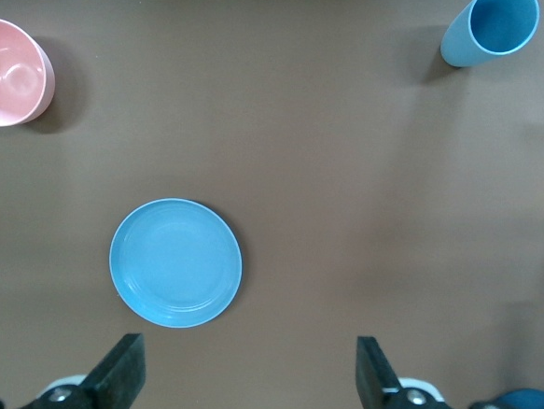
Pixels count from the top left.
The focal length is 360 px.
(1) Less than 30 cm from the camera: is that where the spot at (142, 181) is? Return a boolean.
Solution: false
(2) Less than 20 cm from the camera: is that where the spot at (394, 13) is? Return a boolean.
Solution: false
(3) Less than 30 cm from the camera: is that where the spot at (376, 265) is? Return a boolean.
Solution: false
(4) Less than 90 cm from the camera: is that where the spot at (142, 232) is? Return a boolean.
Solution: true
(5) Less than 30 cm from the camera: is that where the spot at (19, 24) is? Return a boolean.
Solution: false
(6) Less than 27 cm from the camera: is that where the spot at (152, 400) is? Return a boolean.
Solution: false
